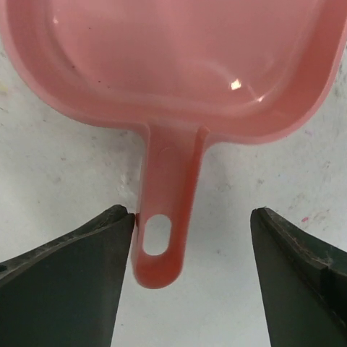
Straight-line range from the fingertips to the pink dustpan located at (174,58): 73 millimetres.
